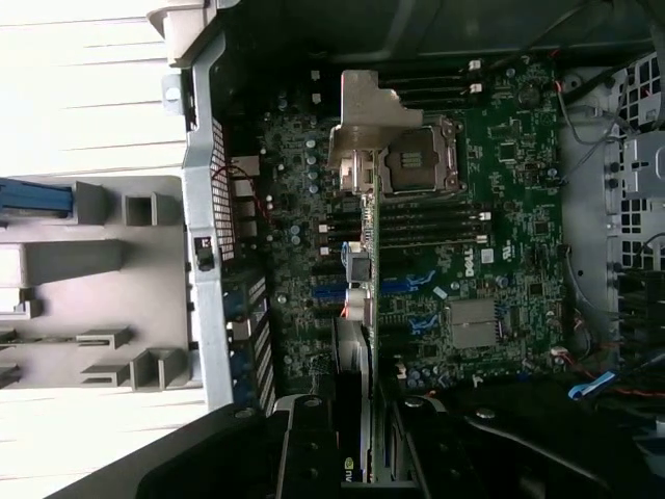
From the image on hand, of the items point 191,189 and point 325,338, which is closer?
point 191,189

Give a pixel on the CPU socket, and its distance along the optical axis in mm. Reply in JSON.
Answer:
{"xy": [415, 167], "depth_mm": 377}

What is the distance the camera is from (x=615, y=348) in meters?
0.395

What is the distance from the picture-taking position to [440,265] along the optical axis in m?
0.387

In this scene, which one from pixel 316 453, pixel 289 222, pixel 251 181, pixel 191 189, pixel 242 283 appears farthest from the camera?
pixel 289 222

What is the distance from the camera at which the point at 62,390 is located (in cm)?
40.9

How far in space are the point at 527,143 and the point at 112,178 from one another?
0.396m

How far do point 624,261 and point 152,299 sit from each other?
0.462m

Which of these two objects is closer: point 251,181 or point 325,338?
point 251,181

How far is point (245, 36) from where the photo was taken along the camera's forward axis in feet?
0.949

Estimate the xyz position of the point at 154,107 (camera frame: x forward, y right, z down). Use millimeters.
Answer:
(390, -170, -141)

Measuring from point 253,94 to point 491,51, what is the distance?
22.0cm

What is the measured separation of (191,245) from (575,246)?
366mm

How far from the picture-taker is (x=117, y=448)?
0.412m

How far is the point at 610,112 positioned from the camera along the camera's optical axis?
38.7cm

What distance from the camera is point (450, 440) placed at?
8.8cm

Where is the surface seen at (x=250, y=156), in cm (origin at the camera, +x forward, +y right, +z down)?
(35.0, -6.9, -8.4)

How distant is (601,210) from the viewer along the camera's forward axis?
1.322ft

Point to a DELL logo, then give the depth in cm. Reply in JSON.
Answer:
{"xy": [470, 272], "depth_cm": 38.8}
